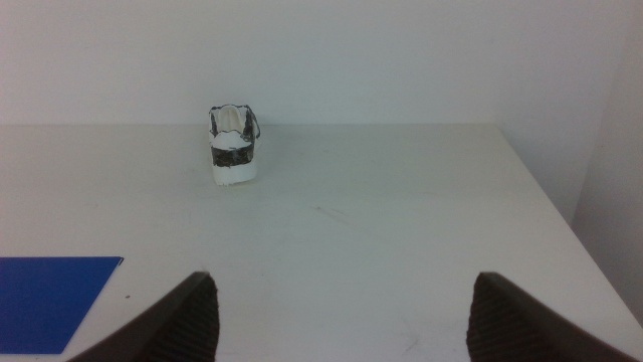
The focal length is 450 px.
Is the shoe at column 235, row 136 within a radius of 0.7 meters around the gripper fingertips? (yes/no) yes
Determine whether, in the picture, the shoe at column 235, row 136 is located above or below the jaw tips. above
